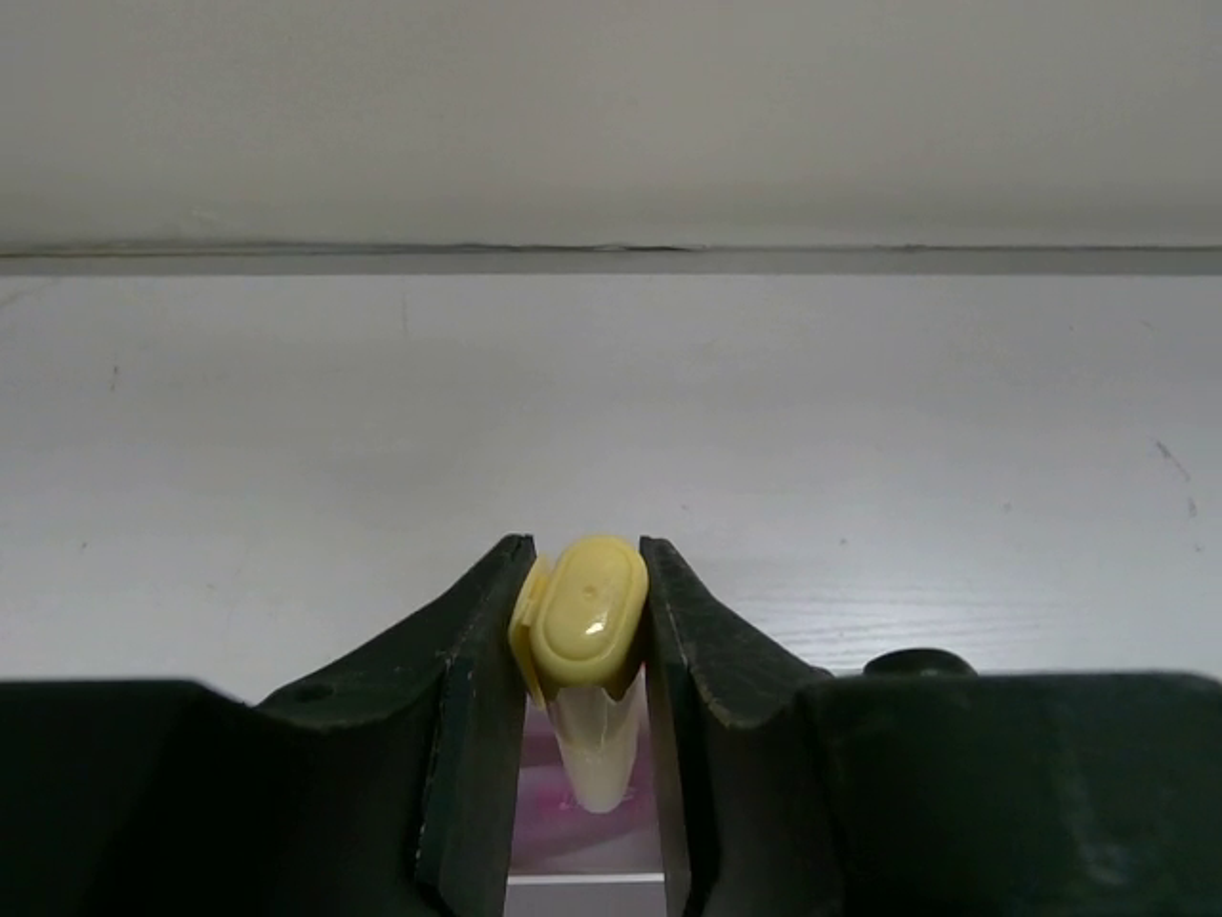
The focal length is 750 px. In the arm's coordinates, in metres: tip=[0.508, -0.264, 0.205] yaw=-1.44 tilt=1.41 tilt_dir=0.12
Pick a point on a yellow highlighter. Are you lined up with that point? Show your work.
Yellow highlighter: at (585, 631)
Going straight down, the gripper lands at: (579, 727)
Error right in the image ~ 0.000 m
Error up in the image ~ -0.026 m, ignoring height (the point only appears above the landing spot because of the viewpoint)
Image right, in the arm's axes = (cos(yaw), sin(yaw)) = (cos(-1.44), sin(-1.44)) = (0.130, -0.991)
Image up, in the arm's axes = (-sin(yaw), cos(yaw)) = (0.991, 0.130)
Move = error right * image right + error up * image up = 0.000 * (0.130, -0.991) + (-0.026) * (0.991, 0.130) = (-0.026, -0.003) m
Goal = tip + move = (0.508, -0.264) + (-0.026, -0.003) = (0.482, -0.267) m
Length of the move = sqrt((-0.026)**2 + (-0.003)**2) = 0.026 m
Lined up (within 0.02 m)? 0.026 >= 0.02, so no
